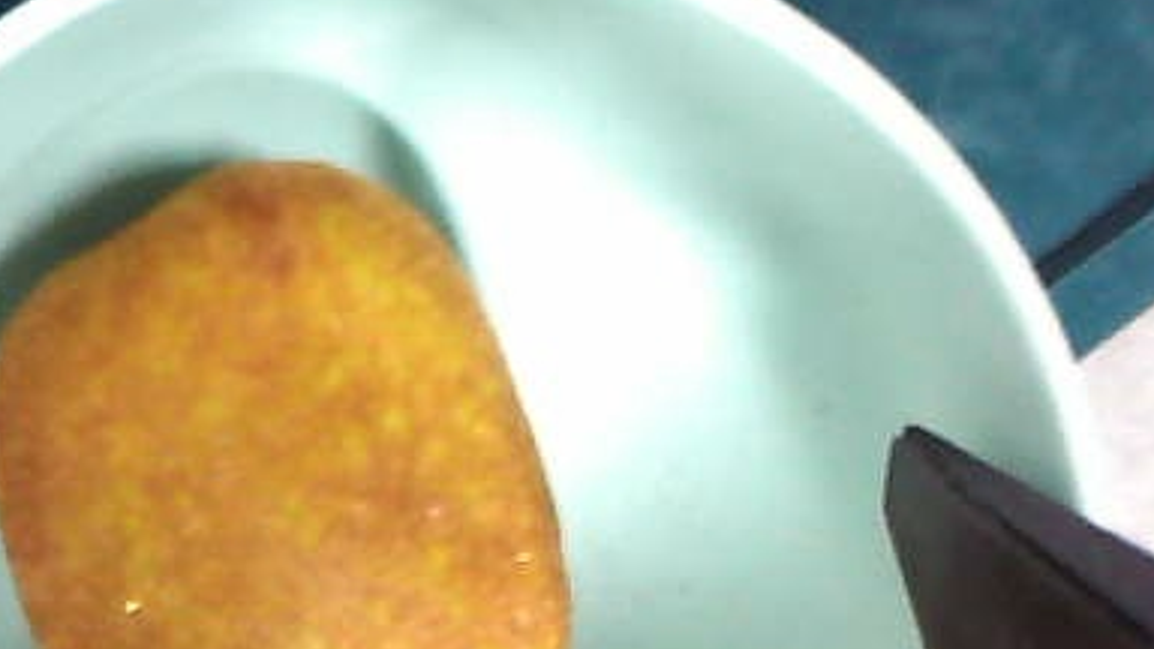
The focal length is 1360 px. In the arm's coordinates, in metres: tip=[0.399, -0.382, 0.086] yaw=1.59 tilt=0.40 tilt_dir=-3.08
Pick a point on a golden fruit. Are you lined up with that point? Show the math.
Golden fruit: at (280, 515)
Going straight down, the gripper lands at: (401, 455)
Gap right in the image ≈ -0.012 m
Gap up in the image ≈ -0.005 m
Image right, in the arm's axes = (cos(yaw), sin(yaw)) = (cos(1.59), sin(1.59)) = (-0.019, 1.000)
Image up, in the arm's axes = (-sin(yaw), cos(yaw)) = (-1.000, -0.019)
Move = gap right · image right + gap up · image up = -0.012 · (-0.019, 1.000) + (-0.005) · (-1.000, -0.019) = (0.005, -0.012) m
New position = tip + move = (0.399, -0.382) + (0.005, -0.012) = (0.404, -0.394) m
Distance to move = √(0.005² + (-0.012)²) = 0.013 m
Lined up (within 0.02 m)? 0.013 < 0.02, so yes
